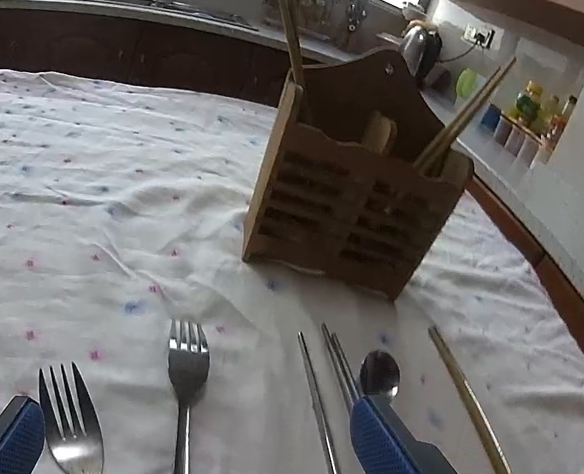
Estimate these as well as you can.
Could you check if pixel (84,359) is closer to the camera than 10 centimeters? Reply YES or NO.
NO
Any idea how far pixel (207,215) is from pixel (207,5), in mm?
1600 millimeters
